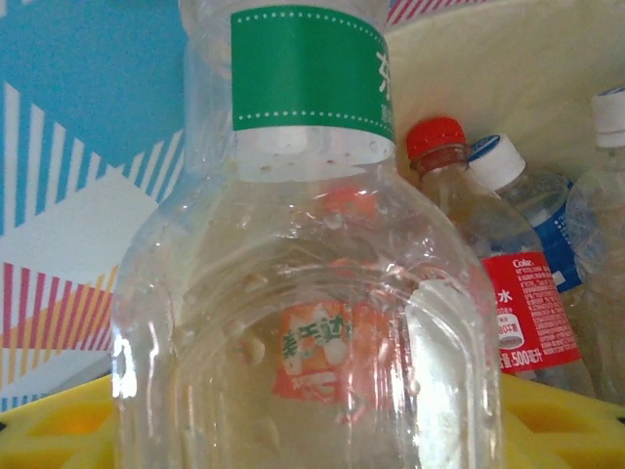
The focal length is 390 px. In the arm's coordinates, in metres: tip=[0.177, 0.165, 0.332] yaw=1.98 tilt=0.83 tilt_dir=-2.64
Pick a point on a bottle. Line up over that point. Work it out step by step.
Bottle: pixel (537, 339)
Going straight down, the gripper lands at: (310, 381)
Gap right in the picture ≈ 0.081 m
Gap up in the picture ≈ 0.014 m
Picture right, in the arm's axes = (cos(yaw), sin(yaw)) = (cos(1.98), sin(1.98)) = (-0.398, 0.917)
Picture up, in the arm's axes = (-sin(yaw), cos(yaw)) = (-0.917, -0.398)
Move = gap right × picture right + gap up × picture up = 0.081 × (-0.398, 0.917) + 0.014 × (-0.917, -0.398) = (-0.045, 0.069) m
Target = tip + move = (0.177, 0.165) + (-0.045, 0.069) = (0.132, 0.234) m
Distance to move = √((-0.045)² + 0.069²) = 0.082 m
Lined up before moving (within 0.02 m)? 0.082 ≥ 0.02, so no
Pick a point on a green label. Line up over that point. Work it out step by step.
Green label: pixel (311, 65)
Going straight down, the gripper lands at: (310, 381)
Gap right in the picture ≈ 0.005 m
Gap up in the picture ≈ 0.058 m
Picture right, in the arm's axes = (cos(yaw), sin(yaw)) = (cos(1.98), sin(1.98)) = (-0.398, 0.917)
Picture up, in the arm's axes = (-sin(yaw), cos(yaw)) = (-0.917, -0.398)
Move = gap right × picture right + gap up × picture up = 0.005 × (-0.398, 0.917) + 0.058 × (-0.917, -0.398) = (-0.055, -0.018) m
Target = tip + move = (0.177, 0.165) + (-0.055, -0.018) = (0.122, 0.147) m
Distance to move = √((-0.055)² + (-0.018)²) = 0.058 m
Lined up before moving (within 0.02 m)? 0.058 ≥ 0.02, so no
